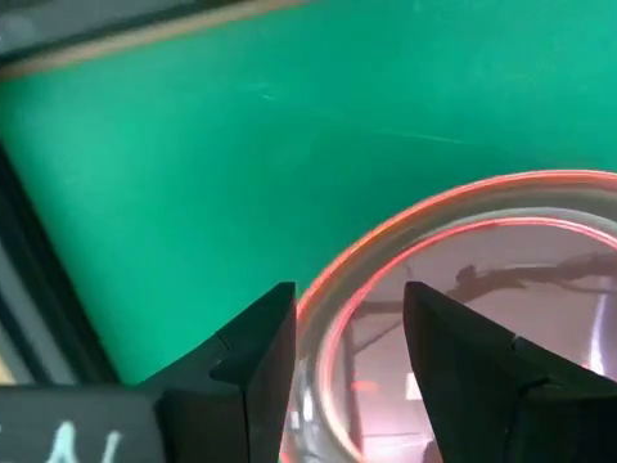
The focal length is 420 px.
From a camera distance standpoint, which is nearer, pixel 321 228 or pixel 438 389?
pixel 438 389

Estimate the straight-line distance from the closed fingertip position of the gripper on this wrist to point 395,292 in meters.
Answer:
0.045

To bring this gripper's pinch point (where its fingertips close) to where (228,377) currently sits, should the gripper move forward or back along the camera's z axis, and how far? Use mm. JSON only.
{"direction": "back", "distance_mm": 49}

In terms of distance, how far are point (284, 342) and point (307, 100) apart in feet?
0.269

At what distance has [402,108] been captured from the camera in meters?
0.134

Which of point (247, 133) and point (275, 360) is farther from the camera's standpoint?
point (247, 133)

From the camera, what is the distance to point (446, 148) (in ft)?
0.448

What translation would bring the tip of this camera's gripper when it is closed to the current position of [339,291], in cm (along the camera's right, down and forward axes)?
(0.0, 0.1, 3.9)

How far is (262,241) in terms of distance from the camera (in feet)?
0.497

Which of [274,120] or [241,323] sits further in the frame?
[274,120]

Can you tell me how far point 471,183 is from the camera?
0.441 feet

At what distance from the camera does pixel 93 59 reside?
13.4cm

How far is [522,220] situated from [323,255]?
69mm

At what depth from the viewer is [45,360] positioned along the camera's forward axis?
16.6 centimetres

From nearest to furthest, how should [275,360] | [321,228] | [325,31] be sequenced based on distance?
1. [275,360]
2. [325,31]
3. [321,228]

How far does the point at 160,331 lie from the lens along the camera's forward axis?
16.7 cm

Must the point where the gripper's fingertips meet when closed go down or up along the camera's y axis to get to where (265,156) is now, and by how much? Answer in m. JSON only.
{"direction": "up", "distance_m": 0.045}

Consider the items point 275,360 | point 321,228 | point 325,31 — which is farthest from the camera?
point 321,228

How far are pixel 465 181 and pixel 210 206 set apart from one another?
0.089 m

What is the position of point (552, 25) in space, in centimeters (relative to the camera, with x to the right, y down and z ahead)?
(7.2, -6.1, 12.2)

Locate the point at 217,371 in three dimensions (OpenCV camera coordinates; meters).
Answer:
(-0.014, 0.021, 0.062)

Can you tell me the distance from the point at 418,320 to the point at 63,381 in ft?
0.490

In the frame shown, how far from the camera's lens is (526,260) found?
0.471 ft

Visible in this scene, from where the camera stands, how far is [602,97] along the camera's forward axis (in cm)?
12.8

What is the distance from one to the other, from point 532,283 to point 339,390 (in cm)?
8.2

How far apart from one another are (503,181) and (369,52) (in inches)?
2.31

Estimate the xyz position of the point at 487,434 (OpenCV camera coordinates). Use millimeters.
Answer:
(30, 33, 67)
